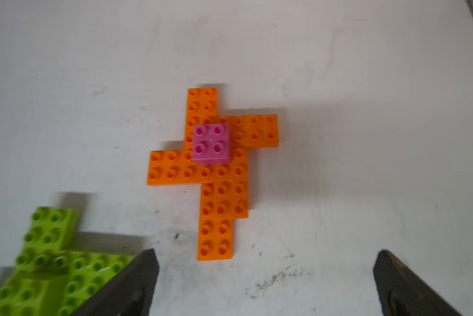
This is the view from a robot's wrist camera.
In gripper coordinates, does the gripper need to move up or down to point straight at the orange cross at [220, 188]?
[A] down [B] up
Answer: A
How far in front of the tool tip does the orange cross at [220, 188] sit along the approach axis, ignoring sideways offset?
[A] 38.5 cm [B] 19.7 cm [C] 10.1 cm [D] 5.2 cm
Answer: C
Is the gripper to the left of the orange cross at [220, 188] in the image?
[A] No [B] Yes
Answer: A
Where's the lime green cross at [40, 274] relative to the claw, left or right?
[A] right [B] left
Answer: B
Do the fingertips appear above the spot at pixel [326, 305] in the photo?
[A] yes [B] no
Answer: A
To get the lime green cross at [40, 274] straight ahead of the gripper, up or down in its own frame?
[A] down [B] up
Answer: A
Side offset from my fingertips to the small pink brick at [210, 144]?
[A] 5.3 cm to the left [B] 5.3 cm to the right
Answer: A
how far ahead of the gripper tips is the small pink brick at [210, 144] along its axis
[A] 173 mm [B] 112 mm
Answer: B
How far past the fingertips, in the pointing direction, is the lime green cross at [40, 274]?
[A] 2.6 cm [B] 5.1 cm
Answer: B
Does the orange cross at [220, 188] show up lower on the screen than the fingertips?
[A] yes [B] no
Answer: B
